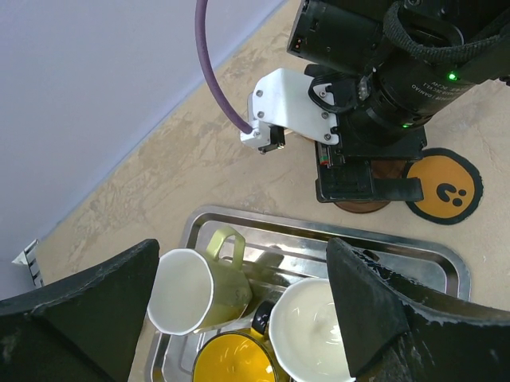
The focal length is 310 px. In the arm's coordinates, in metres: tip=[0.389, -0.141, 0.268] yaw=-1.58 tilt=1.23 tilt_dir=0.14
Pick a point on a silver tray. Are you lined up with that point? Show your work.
Silver tray: at (285, 248)
Where the gripper would land if lowered vertically: (308, 275)
Offset right in the image ≈ -0.052 m
Offset up in the image ≈ 0.048 m
Image right, in the arm's axes = (cos(yaw), sin(yaw)) = (cos(-1.58), sin(-1.58)) = (-0.009, -1.000)
Image up, in the arm's axes = (-sin(yaw), cos(yaw)) = (1.000, -0.009)
Move = offset right × image right + offset up × image up = -0.052 × (-0.009, -1.000) + 0.048 × (1.000, -0.009) = (0.048, 0.052) m
Target = tip + move = (0.389, -0.141) + (0.048, 0.052) = (0.437, -0.089) m
Distance to move = √(0.048² + 0.052²) = 0.071 m
Lined up (within 0.02 m)? 0.071 ≥ 0.02, so no
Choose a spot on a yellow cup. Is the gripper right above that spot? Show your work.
Yellow cup: at (237, 356)
Where the gripper would land if lowered vertically: (308, 275)
Offset right in the image ≈ -0.084 m
Offset up in the image ≈ -0.070 m
Image right, in the arm's axes = (cos(yaw), sin(yaw)) = (cos(-1.58), sin(-1.58)) = (-0.009, -1.000)
Image up, in the arm's axes = (-sin(yaw), cos(yaw)) = (1.000, -0.009)
Move = offset right × image right + offset up × image up = -0.084 × (-0.009, -1.000) + (-0.070) × (1.000, -0.009) = (-0.069, 0.085) m
Target = tip + move = (0.389, -0.141) + (-0.069, 0.085) = (0.320, -0.056) m
Distance to move = √((-0.069)² + 0.085²) = 0.109 m
Lined up (within 0.02 m)? 0.109 ≥ 0.02, so no
